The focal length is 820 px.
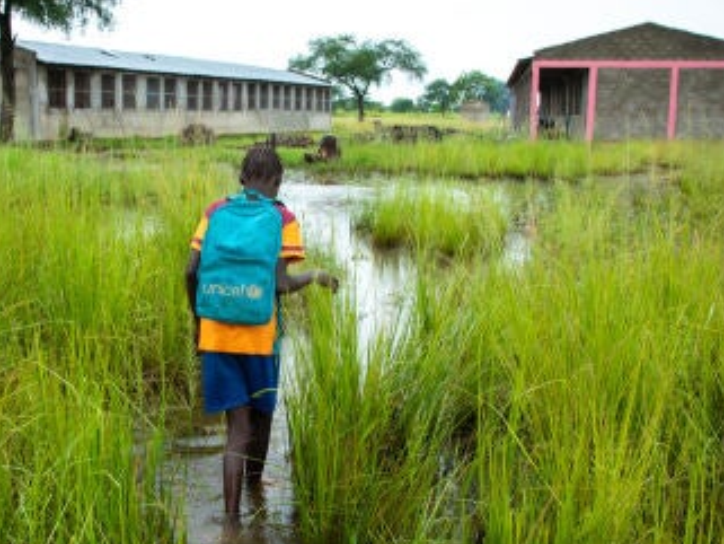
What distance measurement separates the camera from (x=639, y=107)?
87.3ft

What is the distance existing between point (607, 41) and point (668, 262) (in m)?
23.9

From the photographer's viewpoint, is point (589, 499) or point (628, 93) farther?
point (628, 93)

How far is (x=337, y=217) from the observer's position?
10.4 metres

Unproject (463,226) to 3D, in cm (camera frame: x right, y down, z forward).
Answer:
(97, -44, 821)

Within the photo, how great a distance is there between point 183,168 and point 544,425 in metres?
4.85

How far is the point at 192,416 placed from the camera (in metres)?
3.87

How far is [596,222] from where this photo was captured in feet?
17.3

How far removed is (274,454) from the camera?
356 cm

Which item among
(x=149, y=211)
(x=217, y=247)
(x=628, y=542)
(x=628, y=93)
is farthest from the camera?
(x=628, y=93)

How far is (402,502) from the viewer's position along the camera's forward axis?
2.67 m

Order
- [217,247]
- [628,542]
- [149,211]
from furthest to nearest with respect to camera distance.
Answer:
[149,211]
[217,247]
[628,542]

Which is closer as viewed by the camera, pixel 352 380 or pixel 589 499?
pixel 589 499

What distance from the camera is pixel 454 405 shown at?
11.5 ft

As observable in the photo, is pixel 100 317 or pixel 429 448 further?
pixel 100 317

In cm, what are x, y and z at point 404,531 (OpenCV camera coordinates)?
(13, 81, 256)

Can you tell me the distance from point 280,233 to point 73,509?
124 centimetres

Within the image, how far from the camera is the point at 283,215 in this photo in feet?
9.71

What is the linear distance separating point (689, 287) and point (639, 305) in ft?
1.69

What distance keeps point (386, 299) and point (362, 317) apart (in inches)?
40.0

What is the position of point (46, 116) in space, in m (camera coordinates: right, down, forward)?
(-11.49, -5.68, 28.64)

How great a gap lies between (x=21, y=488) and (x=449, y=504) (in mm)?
1538

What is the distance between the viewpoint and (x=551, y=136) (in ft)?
79.8
